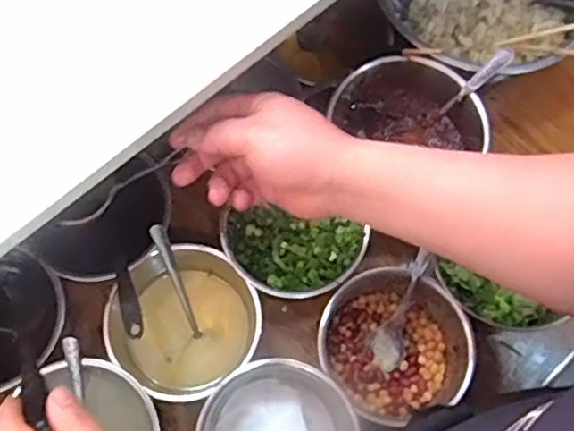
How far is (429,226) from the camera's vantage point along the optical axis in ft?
1.51

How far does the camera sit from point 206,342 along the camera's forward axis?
61.8 cm

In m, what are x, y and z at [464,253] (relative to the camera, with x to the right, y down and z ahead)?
(0.123, 0.026, 0.458)

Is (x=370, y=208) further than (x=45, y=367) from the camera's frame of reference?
No

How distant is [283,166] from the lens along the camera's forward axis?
469 millimetres

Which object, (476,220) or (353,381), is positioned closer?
(476,220)

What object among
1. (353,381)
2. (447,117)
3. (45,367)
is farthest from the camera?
(447,117)

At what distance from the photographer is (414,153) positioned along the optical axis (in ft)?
1.50

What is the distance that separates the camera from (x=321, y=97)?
61.8cm

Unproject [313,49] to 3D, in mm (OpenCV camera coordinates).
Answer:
(30, -183, 725)

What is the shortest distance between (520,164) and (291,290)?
232 millimetres

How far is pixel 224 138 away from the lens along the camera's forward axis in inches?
19.01

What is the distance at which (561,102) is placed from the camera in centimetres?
73.5

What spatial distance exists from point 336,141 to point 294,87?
191 mm

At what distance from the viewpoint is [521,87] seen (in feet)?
2.41

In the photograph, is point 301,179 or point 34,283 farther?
point 34,283

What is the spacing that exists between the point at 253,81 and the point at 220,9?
0.07 m

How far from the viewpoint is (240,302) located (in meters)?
0.63

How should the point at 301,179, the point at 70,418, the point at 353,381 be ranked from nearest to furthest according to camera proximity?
the point at 70,418, the point at 301,179, the point at 353,381

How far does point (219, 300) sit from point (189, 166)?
161 mm

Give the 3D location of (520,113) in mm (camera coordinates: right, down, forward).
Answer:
(259, -113, 733)

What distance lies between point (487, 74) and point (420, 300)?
22.0cm
